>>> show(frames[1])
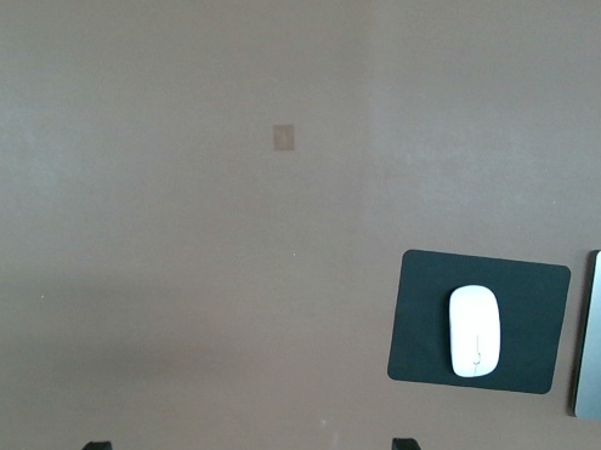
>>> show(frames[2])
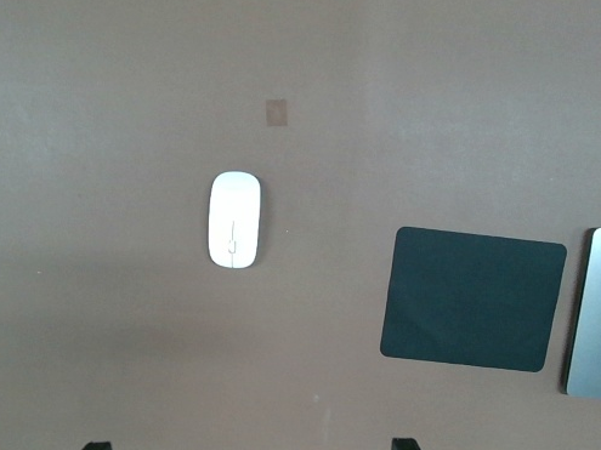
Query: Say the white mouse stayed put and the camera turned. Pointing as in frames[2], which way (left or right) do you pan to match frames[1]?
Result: left
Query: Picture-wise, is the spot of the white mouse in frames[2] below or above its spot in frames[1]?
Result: above
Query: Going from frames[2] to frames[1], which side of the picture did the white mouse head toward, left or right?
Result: right
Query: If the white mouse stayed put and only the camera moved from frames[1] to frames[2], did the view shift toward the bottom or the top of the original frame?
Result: the bottom
